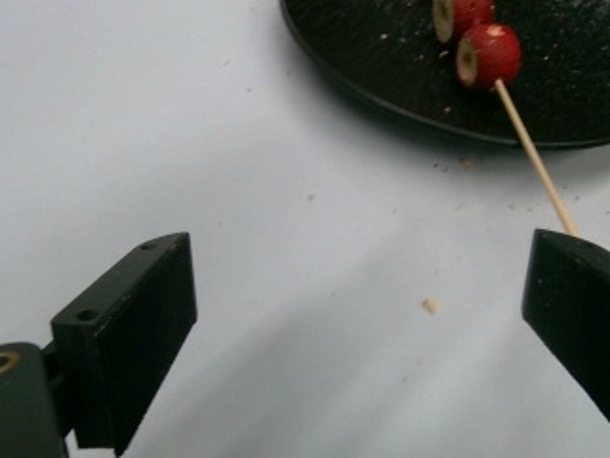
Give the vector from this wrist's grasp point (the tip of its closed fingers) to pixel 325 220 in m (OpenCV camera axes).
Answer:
(-0.005, -0.011, 0.050)

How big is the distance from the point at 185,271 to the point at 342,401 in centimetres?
6.8

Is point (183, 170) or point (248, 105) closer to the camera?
point (183, 170)

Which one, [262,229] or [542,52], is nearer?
[262,229]

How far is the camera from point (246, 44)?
0.219 meters

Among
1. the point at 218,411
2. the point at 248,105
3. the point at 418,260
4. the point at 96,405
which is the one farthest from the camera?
the point at 248,105

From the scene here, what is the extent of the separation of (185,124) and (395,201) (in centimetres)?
9.9

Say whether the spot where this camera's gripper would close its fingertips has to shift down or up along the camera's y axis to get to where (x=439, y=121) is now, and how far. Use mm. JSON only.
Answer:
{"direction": "up", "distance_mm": 50}

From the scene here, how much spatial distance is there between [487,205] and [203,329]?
122 mm

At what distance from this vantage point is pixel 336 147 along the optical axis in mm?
183

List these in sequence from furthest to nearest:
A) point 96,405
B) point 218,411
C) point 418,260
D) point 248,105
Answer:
point 248,105, point 418,260, point 218,411, point 96,405

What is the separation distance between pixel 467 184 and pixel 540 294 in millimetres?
94

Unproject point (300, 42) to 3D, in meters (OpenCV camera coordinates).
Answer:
(-0.002, -0.083, 0.184)

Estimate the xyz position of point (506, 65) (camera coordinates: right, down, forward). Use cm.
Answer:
(8.6, -7.0, 17.4)

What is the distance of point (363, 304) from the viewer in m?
0.145

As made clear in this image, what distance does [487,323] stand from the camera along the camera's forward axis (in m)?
0.142

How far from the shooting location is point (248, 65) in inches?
8.27

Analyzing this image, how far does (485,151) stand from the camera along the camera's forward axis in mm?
186

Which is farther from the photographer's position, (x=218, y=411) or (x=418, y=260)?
(x=418, y=260)

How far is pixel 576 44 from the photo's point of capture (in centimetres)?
21.6

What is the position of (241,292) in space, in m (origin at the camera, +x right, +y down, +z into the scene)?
(-0.022, 0.022, 0.146)

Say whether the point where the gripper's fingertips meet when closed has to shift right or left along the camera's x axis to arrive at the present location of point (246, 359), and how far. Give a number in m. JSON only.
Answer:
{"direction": "left", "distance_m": 0.032}

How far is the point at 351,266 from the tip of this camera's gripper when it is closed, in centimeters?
4.0

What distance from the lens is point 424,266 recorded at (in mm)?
153

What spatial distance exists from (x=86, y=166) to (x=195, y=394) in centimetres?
10.5

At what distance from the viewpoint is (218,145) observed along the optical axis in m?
0.181
